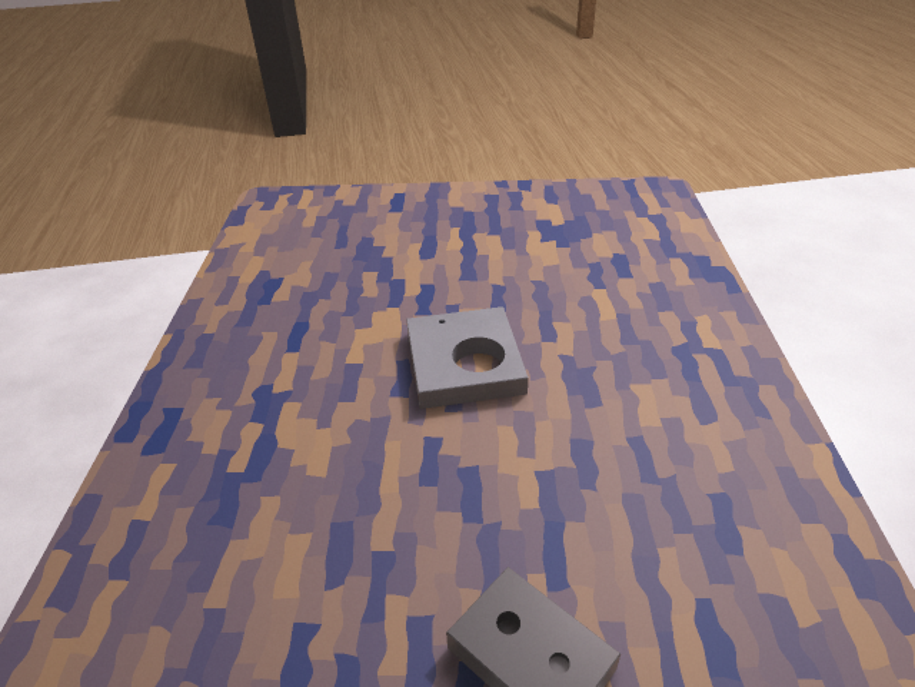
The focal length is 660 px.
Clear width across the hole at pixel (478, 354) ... 0.034 metres
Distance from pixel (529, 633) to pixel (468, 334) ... 0.207 metres
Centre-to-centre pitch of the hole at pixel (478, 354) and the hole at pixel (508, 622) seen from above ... 0.181 metres
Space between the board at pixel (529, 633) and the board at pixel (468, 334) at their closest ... 0.125 metres
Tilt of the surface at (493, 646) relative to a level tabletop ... 0°
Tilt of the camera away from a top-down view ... 50°
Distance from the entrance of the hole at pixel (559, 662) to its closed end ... 0.003 metres
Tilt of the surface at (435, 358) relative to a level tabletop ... 0°
